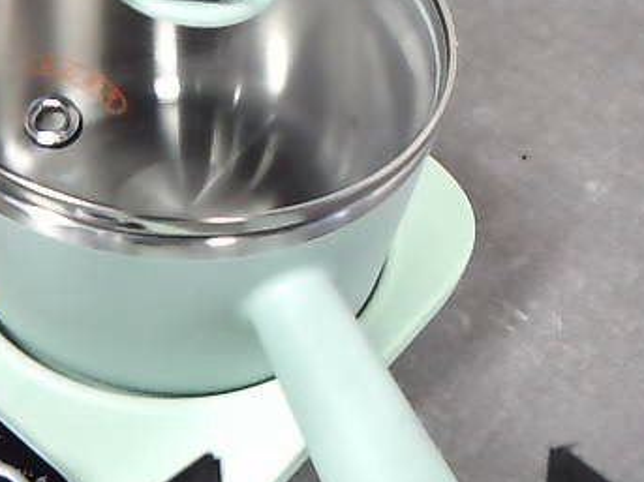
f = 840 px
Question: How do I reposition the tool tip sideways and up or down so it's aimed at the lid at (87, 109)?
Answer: left: 9.1 cm, up: 2.6 cm

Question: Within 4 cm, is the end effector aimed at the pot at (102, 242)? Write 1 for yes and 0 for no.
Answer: 0

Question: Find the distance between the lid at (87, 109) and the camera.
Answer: 26.1 cm

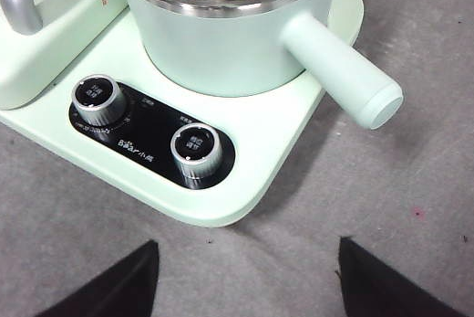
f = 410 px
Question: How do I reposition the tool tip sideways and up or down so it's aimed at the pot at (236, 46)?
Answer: left: 0.7 cm, up: 4.1 cm

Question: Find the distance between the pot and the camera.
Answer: 26.4 cm

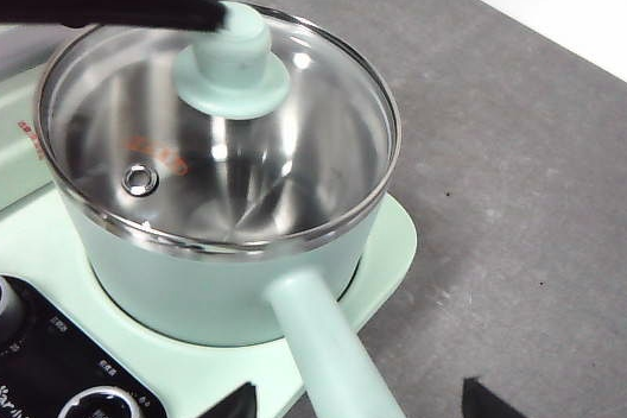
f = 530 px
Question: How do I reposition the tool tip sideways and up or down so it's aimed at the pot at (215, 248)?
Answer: left: 5.5 cm, up: 0.7 cm

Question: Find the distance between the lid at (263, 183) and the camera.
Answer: 24.3 cm

